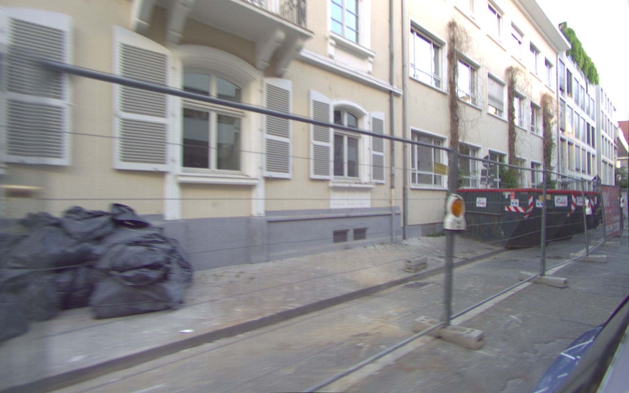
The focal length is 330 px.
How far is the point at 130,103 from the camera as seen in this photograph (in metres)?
5.50

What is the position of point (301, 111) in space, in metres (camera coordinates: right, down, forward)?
(-0.05, -0.47, 1.94)

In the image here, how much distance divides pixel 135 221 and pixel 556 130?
30.7 m

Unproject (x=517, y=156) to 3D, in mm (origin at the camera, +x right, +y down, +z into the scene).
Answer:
(11705, -1961, 18395)

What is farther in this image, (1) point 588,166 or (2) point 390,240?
(1) point 588,166

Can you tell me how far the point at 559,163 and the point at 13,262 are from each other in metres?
31.9

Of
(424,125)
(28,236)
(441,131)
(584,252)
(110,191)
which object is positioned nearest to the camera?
(28,236)

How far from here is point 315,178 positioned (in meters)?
8.39

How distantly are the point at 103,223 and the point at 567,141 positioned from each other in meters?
34.9

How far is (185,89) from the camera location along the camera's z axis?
1596mm

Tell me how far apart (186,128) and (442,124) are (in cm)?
977

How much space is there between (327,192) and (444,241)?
4854 mm

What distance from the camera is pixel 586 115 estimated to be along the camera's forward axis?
3408 centimetres

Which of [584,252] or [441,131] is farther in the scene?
[441,131]

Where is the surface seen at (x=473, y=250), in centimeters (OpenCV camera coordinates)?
(469, 160, 933)

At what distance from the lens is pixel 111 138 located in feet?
17.6

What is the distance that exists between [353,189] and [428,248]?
8.81ft

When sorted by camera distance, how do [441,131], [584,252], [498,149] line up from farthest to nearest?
[498,149] → [441,131] → [584,252]

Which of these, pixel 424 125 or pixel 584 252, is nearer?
pixel 584 252

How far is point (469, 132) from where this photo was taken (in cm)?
1492

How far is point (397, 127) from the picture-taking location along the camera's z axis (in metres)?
10.9

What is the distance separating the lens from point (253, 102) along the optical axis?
5.56ft

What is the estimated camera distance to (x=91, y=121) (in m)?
5.18
